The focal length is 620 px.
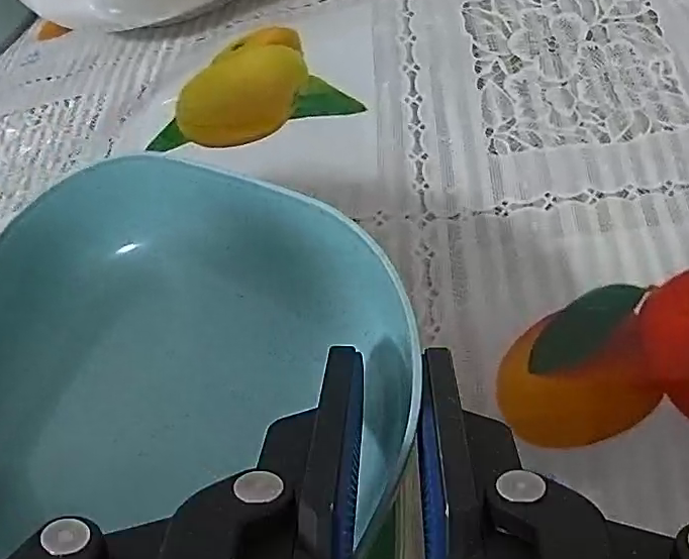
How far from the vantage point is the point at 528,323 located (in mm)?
170

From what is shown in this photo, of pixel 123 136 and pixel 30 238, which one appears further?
pixel 123 136

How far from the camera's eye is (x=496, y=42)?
226 mm

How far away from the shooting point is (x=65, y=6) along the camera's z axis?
0.809ft

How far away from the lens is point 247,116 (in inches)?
9.20

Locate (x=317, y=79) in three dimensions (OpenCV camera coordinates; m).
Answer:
(-0.011, -0.078, 0.235)

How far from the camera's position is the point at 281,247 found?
0.502 feet

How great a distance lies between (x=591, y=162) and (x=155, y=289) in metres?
0.143

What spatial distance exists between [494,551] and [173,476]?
0.109 m

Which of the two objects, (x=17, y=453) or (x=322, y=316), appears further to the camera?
(x=17, y=453)

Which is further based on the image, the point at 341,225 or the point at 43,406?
the point at 43,406

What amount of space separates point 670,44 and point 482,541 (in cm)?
21.1

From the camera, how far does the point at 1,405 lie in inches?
6.88

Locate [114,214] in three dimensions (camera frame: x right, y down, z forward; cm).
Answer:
(-7.0, -1.8, 17.9)

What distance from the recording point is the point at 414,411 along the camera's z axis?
0.349 ft

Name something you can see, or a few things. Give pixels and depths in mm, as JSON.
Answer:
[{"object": "blue plate", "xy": [134, 359], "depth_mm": 175}]

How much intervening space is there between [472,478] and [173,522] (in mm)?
41

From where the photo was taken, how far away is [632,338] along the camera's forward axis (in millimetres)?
159
